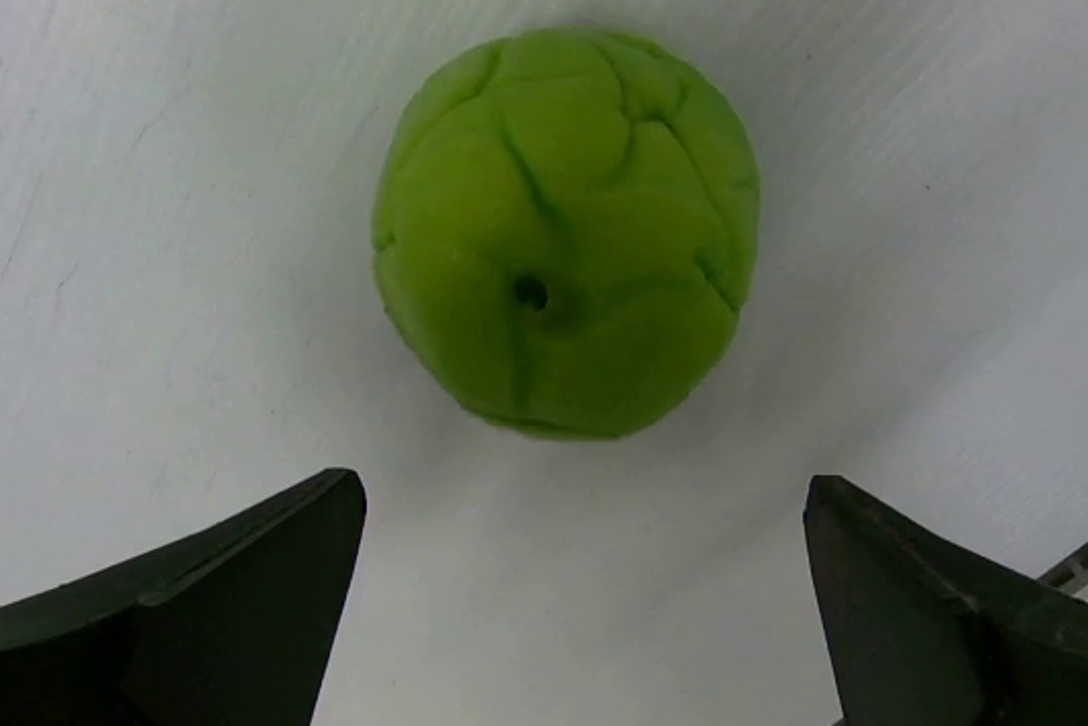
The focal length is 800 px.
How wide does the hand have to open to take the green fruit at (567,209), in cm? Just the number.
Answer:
6.0
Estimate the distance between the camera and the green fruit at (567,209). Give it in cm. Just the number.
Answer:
11.0
